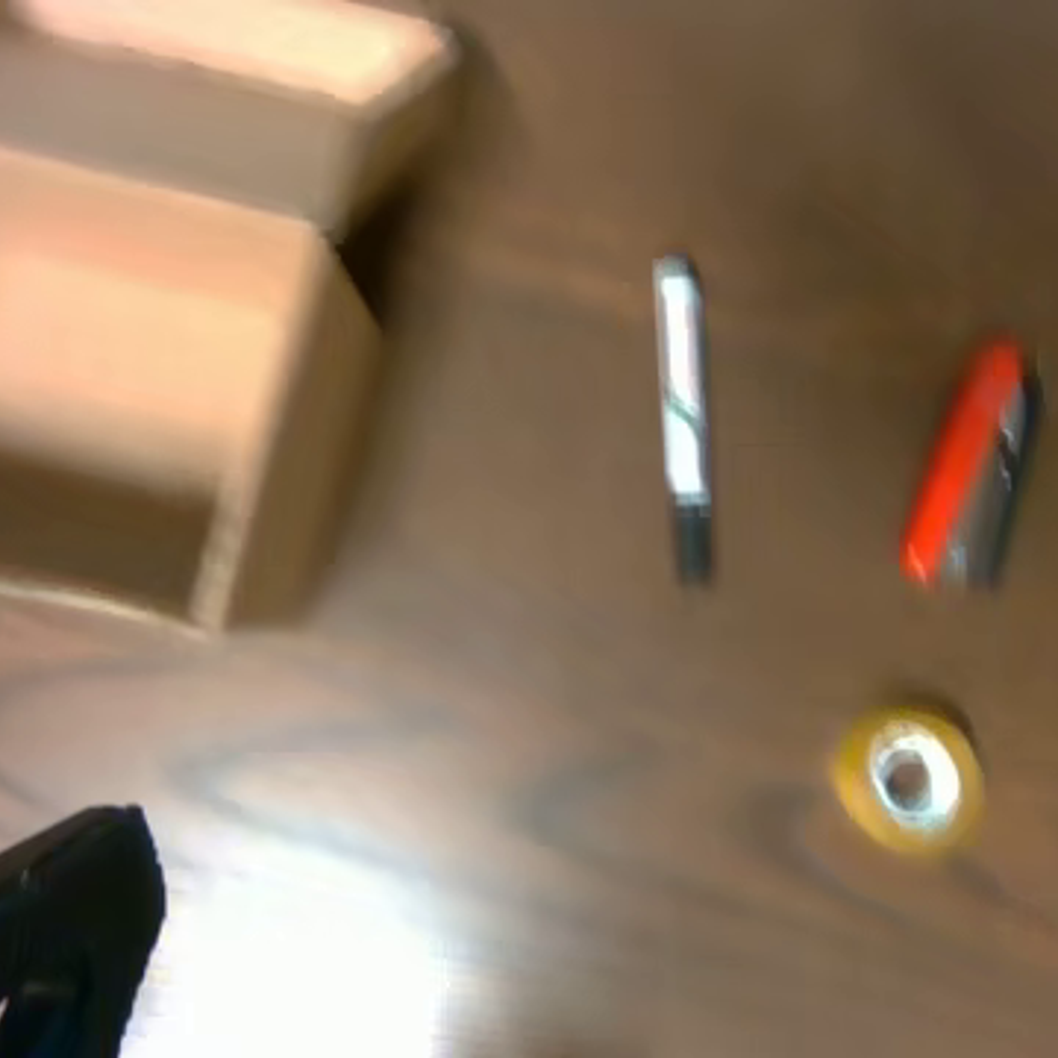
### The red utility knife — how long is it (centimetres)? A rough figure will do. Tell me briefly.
In real life, the red utility knife is about 11 cm long.

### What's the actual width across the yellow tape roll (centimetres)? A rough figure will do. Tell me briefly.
The breadth of the yellow tape roll is about 7 cm.

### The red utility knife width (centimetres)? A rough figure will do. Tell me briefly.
To fit around the red utility knife, the fingers should spread 4 cm.

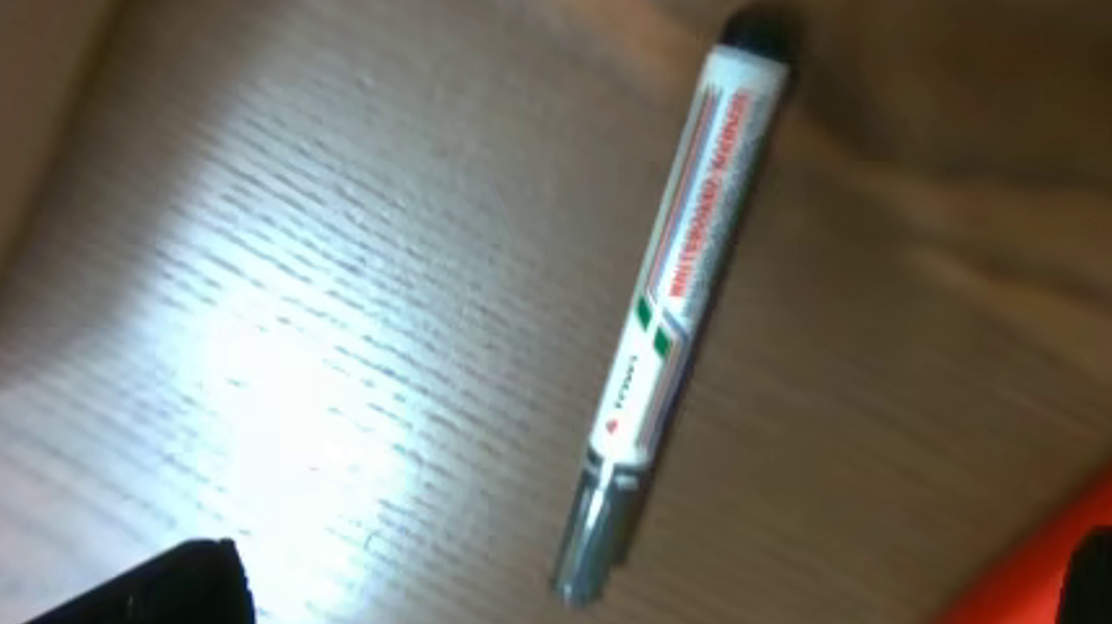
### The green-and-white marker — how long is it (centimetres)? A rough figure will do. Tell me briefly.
In real life, the green-and-white marker is about 15 cm long.

